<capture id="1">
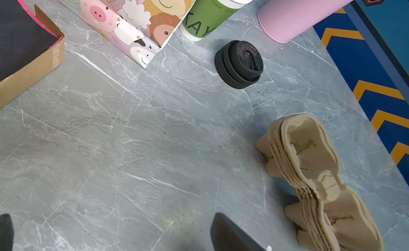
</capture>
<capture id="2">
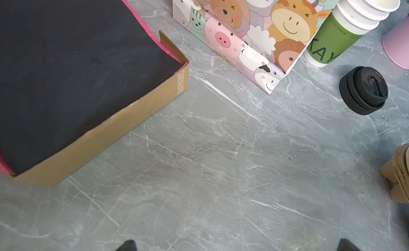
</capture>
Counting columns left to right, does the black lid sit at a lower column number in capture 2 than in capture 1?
No
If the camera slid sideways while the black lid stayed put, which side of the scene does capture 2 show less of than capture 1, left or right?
Right
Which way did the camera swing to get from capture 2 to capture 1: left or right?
Right
